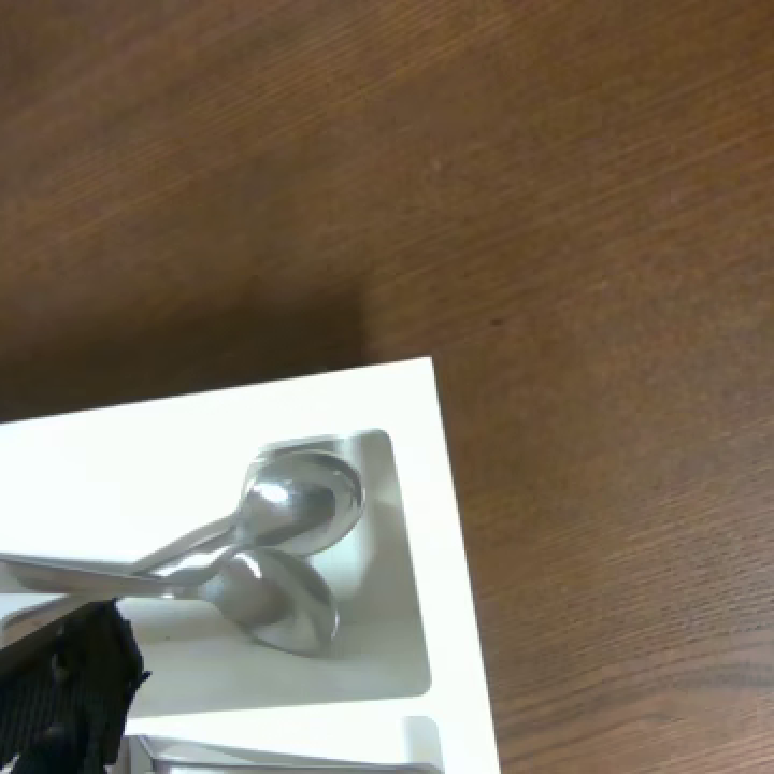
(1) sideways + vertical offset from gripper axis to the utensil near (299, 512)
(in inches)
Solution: left 2.5, then down 3.4
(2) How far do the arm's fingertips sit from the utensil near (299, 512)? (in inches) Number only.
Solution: 7.4
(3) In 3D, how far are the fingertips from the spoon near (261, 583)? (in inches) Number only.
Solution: 8.0
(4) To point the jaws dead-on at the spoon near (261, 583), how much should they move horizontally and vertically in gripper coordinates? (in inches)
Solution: left 3.1, then down 4.6
